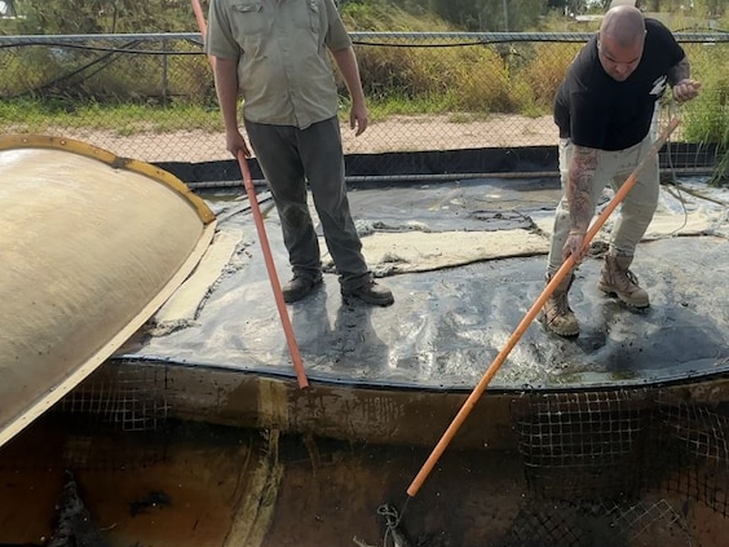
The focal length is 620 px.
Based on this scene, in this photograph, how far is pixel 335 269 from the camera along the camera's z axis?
3726 millimetres

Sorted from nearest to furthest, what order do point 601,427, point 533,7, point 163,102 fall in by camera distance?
point 601,427, point 163,102, point 533,7

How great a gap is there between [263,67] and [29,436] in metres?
2.05

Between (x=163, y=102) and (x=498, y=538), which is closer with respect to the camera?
(x=498, y=538)

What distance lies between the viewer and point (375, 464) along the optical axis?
280 cm

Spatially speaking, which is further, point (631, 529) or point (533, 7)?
point (533, 7)

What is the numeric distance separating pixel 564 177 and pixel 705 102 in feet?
13.0

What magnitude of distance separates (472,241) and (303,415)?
1792 mm

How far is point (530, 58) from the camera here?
10.8 m

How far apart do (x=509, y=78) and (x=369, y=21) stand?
4711mm

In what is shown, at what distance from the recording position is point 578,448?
2587 mm

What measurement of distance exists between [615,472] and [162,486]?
6.73 ft

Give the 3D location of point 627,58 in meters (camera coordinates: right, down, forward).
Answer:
(1.06, -0.87, 2.38)

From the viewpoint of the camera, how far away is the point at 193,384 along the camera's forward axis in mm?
2886

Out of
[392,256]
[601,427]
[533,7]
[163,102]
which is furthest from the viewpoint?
[533,7]

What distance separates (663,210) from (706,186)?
36.8 inches

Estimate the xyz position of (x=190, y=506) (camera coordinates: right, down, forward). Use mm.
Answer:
(-784, 1057, 2969)

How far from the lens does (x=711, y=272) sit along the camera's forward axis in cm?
339

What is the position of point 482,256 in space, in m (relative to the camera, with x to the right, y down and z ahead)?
(0.73, -0.11, 3.75)

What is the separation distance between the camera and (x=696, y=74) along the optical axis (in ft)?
26.2

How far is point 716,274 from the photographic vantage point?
132 inches

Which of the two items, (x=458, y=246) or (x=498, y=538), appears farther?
(x=458, y=246)

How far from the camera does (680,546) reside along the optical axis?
261cm
